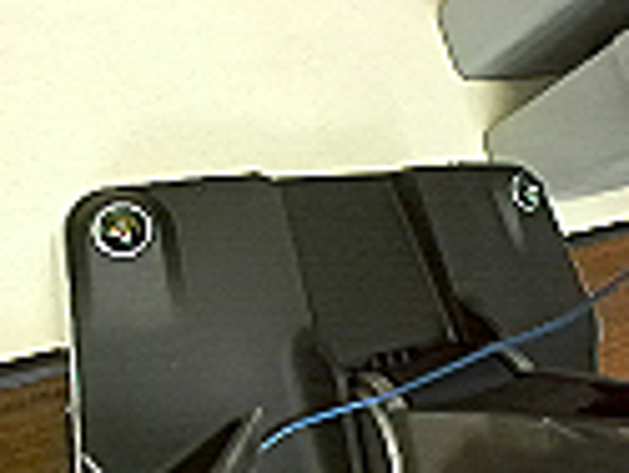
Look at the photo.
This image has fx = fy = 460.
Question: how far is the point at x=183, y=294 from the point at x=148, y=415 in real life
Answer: 11.3 centimetres

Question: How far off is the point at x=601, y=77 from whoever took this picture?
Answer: 70.6 centimetres

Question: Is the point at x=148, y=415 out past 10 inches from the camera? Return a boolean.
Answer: True

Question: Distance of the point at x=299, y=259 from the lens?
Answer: 53.7 centimetres

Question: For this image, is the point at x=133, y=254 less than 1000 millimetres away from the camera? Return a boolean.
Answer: True

